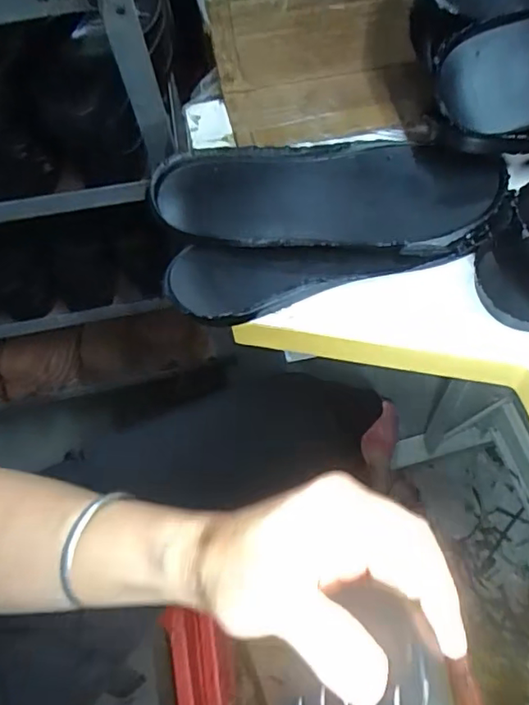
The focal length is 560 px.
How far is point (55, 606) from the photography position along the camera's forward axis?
0.34 meters

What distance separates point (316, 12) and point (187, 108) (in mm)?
158

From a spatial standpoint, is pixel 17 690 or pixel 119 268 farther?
pixel 119 268

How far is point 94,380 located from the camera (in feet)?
3.78

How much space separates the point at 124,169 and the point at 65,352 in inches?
19.83

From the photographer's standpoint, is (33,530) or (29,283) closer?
(33,530)

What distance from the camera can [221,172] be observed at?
0.47 metres

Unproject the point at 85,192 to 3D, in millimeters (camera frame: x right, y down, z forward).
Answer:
(-212, -197, 699)

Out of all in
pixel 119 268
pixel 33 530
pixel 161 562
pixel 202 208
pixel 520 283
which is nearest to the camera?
pixel 161 562

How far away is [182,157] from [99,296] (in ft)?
1.51

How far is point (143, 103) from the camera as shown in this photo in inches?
25.12

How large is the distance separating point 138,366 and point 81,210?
0.44 m

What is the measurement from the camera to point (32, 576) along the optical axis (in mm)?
330

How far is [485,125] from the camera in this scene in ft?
1.43

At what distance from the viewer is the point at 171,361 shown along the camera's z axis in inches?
44.69

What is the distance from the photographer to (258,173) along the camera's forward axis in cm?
46.2

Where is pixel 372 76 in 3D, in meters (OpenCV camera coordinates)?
(0.111, -0.283, 0.547)

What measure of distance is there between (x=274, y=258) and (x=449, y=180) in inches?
6.46

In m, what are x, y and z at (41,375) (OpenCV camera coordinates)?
(-0.392, 0.034, 1.072)

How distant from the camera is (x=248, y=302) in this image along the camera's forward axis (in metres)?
0.42

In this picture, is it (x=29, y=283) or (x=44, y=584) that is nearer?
(x=44, y=584)

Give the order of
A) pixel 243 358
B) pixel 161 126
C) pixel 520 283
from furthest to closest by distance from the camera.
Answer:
1. pixel 243 358
2. pixel 161 126
3. pixel 520 283

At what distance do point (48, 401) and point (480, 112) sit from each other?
3.238 ft
